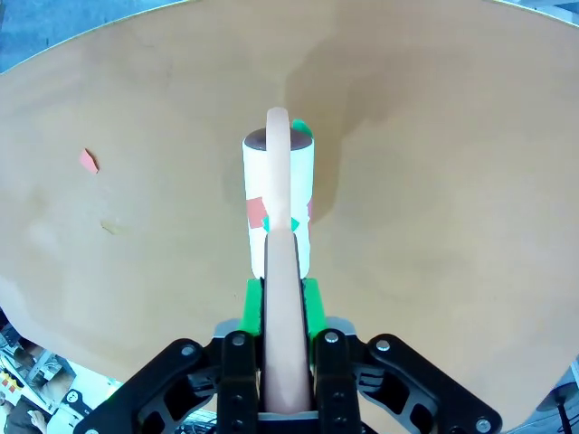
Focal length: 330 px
Query: Guess how far the red scrap seen at 87,162 is from the lens.
Result: Approximately 31.6 centimeters
Query: How much depth separates the lint roller seen at 278,203 from the spot at pixel 135,115?
Result: Approximately 11.7 centimeters
Query: What's the depth to the spot at pixel 34,329?
Result: Approximately 57.1 centimeters
Query: How far away does the spot at pixel 515,420 sit from the point where this was shot?
Result: Approximately 41.3 centimeters
Query: I need to know if the spot at pixel 488,192 is closer than 38 centimeters to the camera. (yes/no)
Result: Yes
